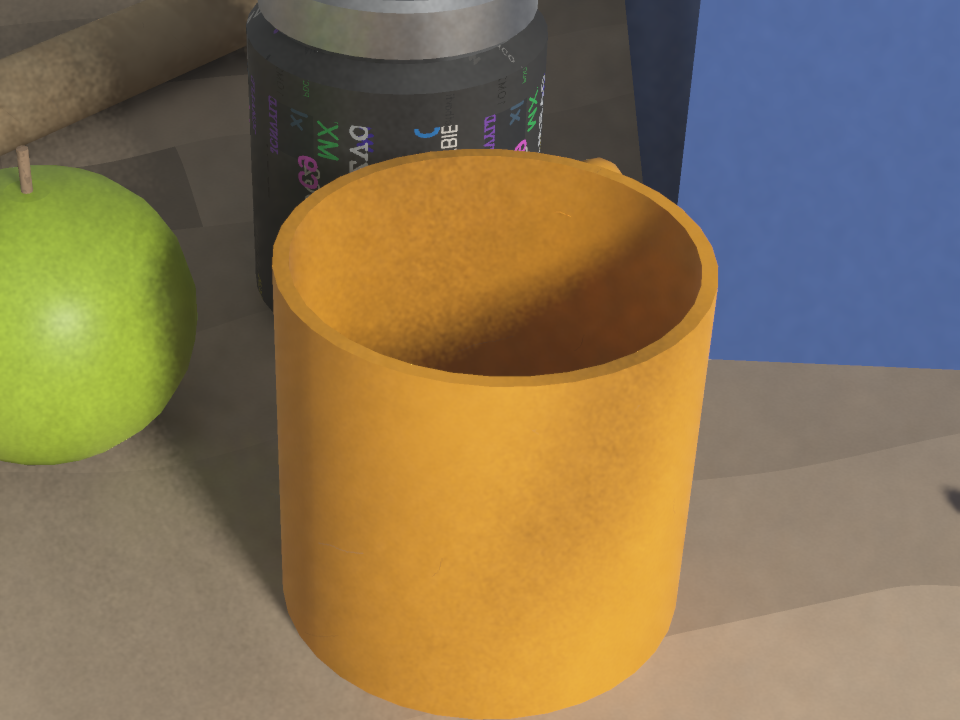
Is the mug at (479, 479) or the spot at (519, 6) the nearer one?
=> mug at (479, 479)
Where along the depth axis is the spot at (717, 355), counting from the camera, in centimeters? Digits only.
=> 45.8
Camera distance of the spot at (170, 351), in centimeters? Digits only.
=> 39.7
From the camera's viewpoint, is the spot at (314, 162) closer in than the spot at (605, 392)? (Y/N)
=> N
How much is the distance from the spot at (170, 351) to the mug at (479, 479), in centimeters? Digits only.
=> 10.2
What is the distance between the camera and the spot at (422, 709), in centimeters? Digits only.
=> 35.7
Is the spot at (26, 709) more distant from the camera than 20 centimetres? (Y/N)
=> Y
